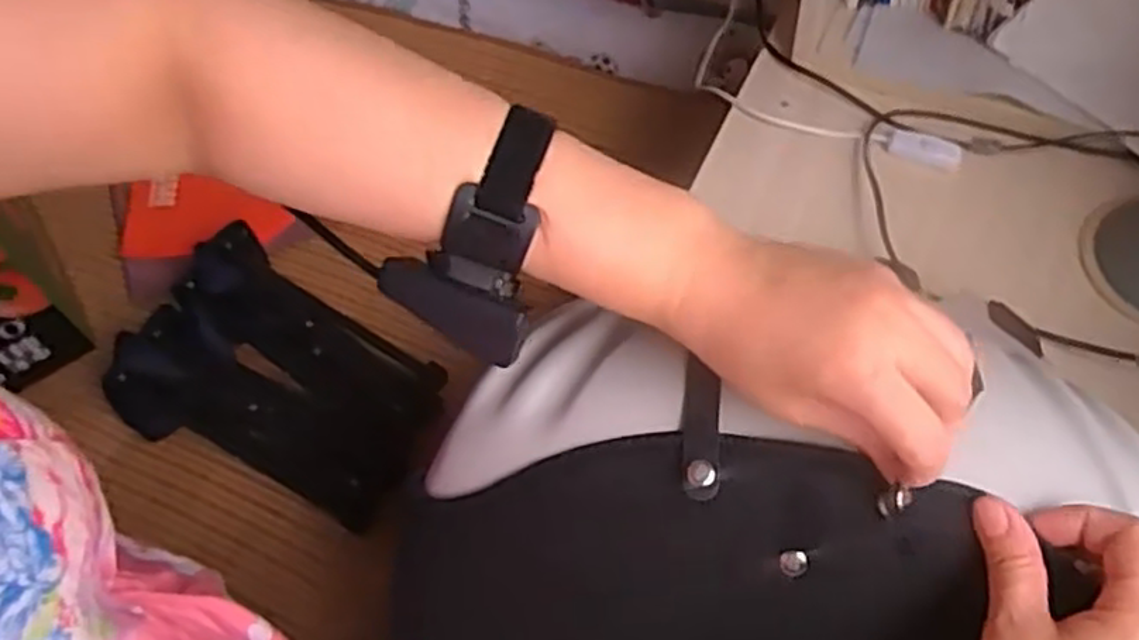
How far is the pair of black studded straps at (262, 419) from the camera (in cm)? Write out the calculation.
Opposite edges: (120, 332), (372, 518)
Real size: about 34.3 cm
Size in pixels = sqrt((372 - 120)^2 + (518 - 332)^2) = 313 px
Focal length: about 900 px
Distance from the camera = focal length * real size / size in pixels = 900 * 34.3 / 313 = 98.6 cm
